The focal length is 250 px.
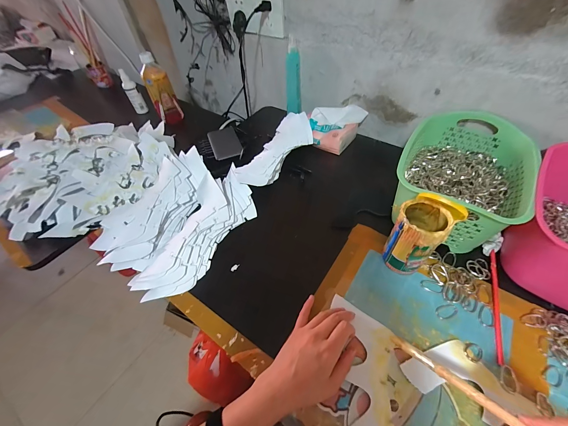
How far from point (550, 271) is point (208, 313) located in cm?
51.7

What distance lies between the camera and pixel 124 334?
3.577ft

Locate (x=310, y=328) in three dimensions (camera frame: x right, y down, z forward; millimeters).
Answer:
(36, 156, 338)

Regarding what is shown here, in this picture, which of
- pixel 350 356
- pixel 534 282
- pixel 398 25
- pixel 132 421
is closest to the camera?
pixel 350 356

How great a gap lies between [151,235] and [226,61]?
2.017ft

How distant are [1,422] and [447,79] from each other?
179.3 cm

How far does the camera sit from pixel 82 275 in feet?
4.066

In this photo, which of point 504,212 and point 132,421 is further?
point 132,421

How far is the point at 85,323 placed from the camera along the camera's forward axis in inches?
45.37

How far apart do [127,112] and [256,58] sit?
652 millimetres

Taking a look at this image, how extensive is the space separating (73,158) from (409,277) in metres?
0.740

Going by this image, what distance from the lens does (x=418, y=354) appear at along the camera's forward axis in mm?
314

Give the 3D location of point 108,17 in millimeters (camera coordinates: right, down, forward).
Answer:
(-559, -624, 799)

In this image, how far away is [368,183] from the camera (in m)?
0.584

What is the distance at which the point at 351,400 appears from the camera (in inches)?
12.55

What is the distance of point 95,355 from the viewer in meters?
1.075

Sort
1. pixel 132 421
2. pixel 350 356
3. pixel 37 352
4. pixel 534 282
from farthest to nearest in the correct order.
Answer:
pixel 37 352, pixel 132 421, pixel 534 282, pixel 350 356

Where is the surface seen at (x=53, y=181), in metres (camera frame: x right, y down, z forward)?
(-0.504, -0.070, 0.548)

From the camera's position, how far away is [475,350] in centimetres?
34.4

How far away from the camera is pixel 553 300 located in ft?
1.226

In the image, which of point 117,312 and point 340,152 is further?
point 117,312

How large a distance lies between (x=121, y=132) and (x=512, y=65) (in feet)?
2.860

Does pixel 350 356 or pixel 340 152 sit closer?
pixel 350 356
